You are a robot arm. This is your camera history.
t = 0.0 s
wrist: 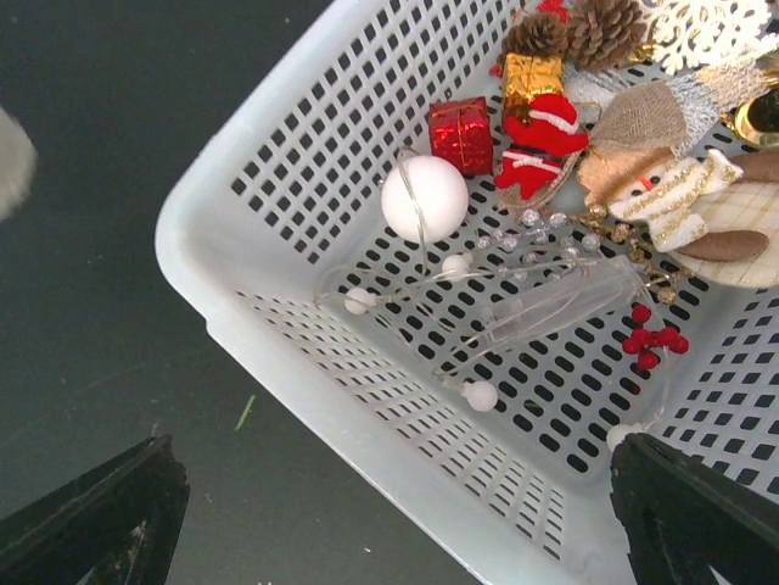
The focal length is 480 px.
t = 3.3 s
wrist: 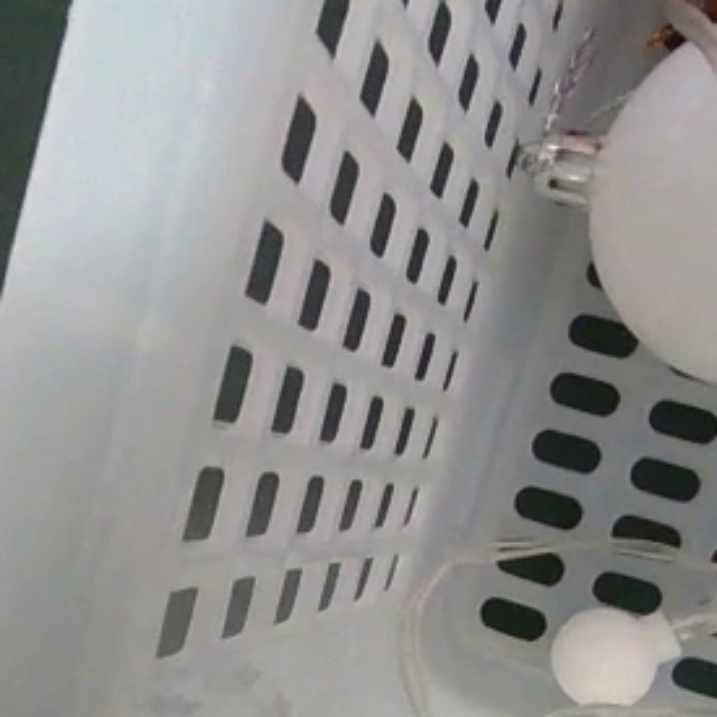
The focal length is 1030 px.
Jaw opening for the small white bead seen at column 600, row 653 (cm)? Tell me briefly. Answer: I'd put it at 1.9 cm.
